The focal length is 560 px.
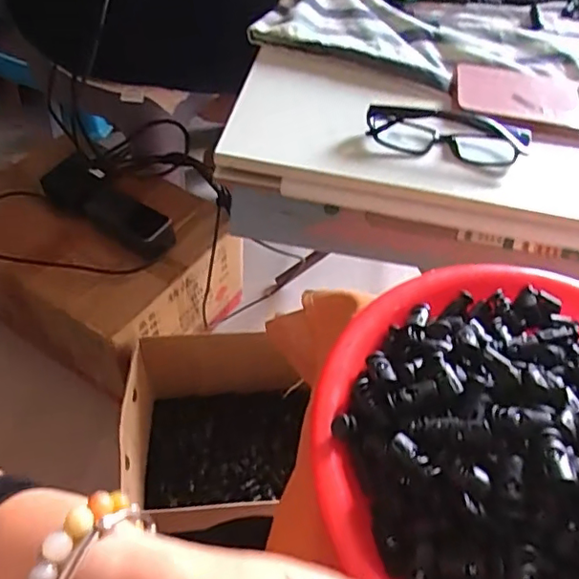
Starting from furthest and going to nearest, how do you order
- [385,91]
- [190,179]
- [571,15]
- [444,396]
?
[190,179] → [571,15] → [385,91] → [444,396]

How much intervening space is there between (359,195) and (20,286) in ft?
1.730

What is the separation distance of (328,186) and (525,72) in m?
0.270

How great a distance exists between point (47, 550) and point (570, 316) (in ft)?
1.097

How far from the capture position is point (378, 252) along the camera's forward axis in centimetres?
59.7

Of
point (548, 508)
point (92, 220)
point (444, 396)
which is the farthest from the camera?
point (92, 220)

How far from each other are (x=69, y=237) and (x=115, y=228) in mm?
74

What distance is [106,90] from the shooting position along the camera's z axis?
2.790ft

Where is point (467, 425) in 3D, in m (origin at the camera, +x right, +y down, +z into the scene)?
(0.088, 0.067, 0.278)

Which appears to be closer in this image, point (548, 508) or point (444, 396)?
point (548, 508)

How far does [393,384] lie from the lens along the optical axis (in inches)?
12.08

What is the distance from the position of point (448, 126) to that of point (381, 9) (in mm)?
205

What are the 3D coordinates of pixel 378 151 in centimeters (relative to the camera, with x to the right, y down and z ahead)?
(7.5, -11.6, 47.5)

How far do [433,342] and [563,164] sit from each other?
0.257 meters

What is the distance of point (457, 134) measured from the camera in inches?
19.16

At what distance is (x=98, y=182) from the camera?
841 millimetres

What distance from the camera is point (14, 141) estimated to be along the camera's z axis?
1.262 m

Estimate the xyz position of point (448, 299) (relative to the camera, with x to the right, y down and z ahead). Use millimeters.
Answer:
(105, 7, 371)

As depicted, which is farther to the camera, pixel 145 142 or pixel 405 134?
pixel 145 142

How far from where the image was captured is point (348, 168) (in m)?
0.451

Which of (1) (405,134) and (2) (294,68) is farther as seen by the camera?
(2) (294,68)

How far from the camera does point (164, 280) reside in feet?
2.537

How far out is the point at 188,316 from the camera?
846 millimetres
